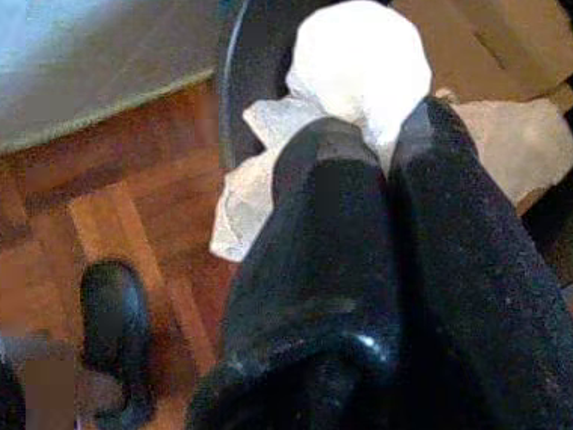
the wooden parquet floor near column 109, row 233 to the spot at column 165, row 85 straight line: 18.2 centimeters.
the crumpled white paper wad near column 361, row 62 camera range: 8.8 centimeters.
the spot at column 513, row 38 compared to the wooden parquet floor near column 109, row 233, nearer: The spot at column 513, row 38.
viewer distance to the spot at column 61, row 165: 71.5 centimeters.
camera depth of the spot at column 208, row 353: 69.4 centimeters.
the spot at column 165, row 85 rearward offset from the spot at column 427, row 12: 19.5 centimeters.
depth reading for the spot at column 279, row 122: 9.8 centimeters.
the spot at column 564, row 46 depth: 41.2 centimeters.
